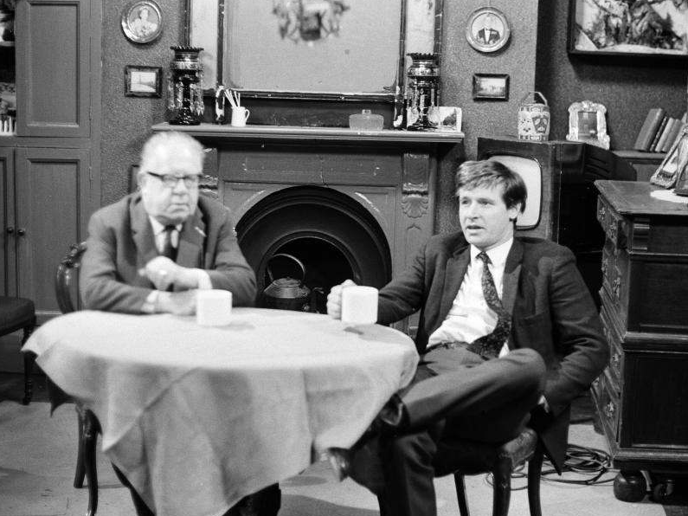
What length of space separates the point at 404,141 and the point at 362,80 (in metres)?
0.43

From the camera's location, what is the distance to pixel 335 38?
548cm

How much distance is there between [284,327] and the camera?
2881 millimetres

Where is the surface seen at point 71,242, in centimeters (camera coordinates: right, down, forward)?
(-144, -8, 551)

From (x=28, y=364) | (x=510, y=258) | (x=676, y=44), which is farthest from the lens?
(x=676, y=44)

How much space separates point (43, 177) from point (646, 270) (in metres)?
3.22

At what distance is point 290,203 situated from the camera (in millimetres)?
5542

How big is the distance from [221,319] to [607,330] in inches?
80.6

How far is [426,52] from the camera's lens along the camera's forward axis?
5.41m

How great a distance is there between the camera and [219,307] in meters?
2.78

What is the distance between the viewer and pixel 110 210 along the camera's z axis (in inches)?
116

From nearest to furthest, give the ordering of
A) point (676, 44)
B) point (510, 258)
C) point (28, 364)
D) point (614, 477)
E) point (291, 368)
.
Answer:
point (291, 368), point (510, 258), point (614, 477), point (28, 364), point (676, 44)

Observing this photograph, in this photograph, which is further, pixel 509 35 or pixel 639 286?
pixel 509 35

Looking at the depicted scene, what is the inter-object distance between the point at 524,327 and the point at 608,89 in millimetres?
3144

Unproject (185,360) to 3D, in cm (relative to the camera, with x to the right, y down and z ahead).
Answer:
(-38, 25, 250)

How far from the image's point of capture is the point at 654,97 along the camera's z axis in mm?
5928

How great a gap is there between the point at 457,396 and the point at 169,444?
79 cm

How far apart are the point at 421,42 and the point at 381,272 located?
124 cm

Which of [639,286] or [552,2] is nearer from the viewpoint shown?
[639,286]

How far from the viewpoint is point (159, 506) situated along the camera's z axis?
2643 mm

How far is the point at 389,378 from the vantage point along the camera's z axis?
266 centimetres

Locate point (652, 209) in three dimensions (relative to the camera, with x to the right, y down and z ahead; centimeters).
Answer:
(110, -18, 372)

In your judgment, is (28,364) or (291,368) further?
(28,364)
